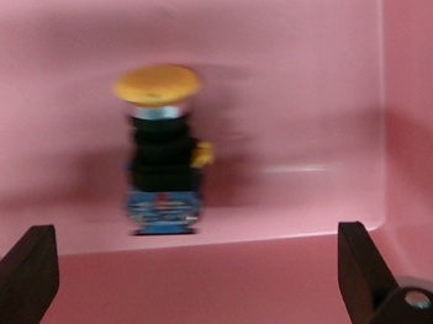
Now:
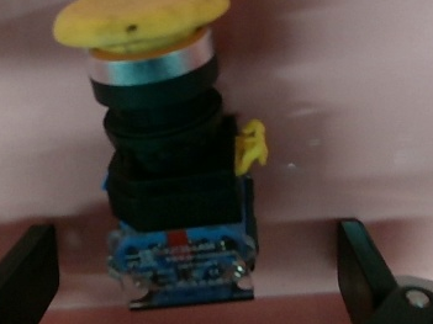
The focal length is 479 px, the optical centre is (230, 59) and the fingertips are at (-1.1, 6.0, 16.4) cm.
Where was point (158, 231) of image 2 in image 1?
[152, 192]
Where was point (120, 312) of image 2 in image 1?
[125, 235]
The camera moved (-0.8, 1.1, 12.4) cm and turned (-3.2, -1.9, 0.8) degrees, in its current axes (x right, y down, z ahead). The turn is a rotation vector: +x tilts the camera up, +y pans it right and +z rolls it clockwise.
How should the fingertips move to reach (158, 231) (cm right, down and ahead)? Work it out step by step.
Same point in image 1: (152, 192)
Lens distortion: small
Without the rotation = (152, 192) rotated by (3.2, 1.9, -0.8) degrees = (171, 164)
Disparity in y = 164 - 231 = -67 px
Pixels from centre = 164 - 59 = 105 px
Depth = (focal length · move down - pixels from centre · move ahead) / disparity = (479 · 1.1 - 105 · 12.4) / (-67) = (526.9 - 1302) / (-67) = -775.1 / (-67) = 11.6 cm
Right of the camera = (x - centre x) · depth / focal length = (158 - 230) · 11.6 / 479 = -1.7 cm
Down from the camera = (y - centre y) · depth / focal length = (231 - 59) · 11.6 / 479 = 4.2 cm
Offset = (right, down, depth) - fingertips = (-1.7, 4.2, 11.6) - (-1.1, 6.0, 16.4) = (-0.6, -1.8, -4.8) cm
Would closing now pinch that exact spot? no
